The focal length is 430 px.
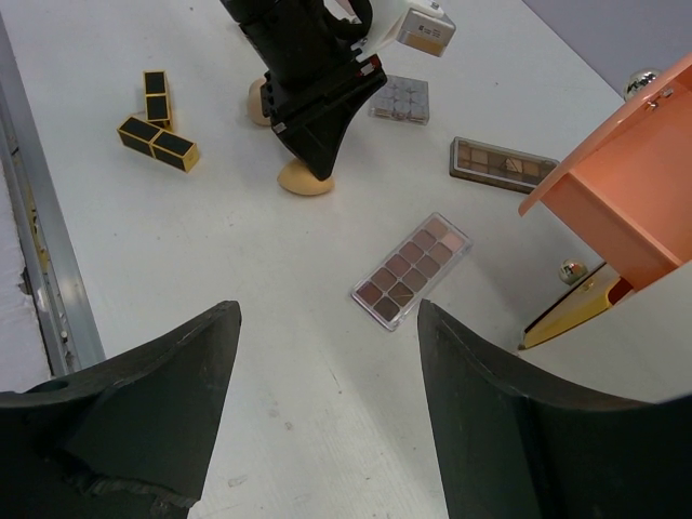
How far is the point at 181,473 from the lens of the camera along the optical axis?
0.325 feet

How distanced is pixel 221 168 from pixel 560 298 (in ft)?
1.09

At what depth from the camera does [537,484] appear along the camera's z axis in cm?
6.3

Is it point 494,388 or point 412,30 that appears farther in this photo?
point 412,30

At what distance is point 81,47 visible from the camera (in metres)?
0.48

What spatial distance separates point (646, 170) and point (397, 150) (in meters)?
0.27

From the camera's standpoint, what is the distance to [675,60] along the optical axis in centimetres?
51.8

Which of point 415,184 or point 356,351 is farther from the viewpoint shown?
point 415,184

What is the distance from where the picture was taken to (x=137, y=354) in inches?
3.76

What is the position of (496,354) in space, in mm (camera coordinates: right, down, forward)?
(35, 20, 98)

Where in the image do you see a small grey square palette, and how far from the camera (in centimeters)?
[402, 100], 50.1 centimeters

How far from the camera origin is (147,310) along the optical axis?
13.87 inches

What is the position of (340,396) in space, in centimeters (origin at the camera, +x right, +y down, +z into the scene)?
(-0.5, 10.5, 34.3)

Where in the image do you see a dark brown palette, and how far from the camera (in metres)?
(503,164), 0.481 metres

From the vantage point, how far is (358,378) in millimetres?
351

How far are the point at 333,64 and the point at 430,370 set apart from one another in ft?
0.85

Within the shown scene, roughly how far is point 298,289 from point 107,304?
0.16m

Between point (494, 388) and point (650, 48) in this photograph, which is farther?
point (650, 48)

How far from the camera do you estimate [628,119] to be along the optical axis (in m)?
0.22
